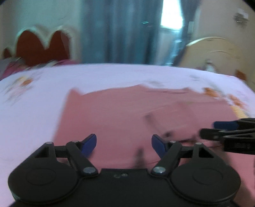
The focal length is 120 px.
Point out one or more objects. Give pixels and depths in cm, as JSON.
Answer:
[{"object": "cream board", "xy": [212, 51], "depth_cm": 114.4}]

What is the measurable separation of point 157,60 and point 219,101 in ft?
3.63

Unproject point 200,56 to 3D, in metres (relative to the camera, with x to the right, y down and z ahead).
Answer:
(0.994, -0.667, 1.221)

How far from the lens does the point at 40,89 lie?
32.1 centimetres

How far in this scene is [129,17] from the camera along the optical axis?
95.8 cm

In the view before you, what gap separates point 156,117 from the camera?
249 millimetres

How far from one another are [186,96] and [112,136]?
260mm

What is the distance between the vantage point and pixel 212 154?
6.7cm

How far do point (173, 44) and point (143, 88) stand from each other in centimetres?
121.3

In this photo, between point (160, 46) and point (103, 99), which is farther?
point (160, 46)

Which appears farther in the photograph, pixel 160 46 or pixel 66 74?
pixel 160 46

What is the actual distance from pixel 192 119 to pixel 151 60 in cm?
114.4

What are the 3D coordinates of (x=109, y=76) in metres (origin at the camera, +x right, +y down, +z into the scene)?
(-0.052, -0.108, 0.401)

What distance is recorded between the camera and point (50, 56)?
1166mm

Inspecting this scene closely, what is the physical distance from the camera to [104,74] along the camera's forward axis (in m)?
0.41

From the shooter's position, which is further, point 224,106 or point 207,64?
point 207,64

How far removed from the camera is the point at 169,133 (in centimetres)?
21.3

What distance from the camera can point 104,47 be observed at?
45.57 inches
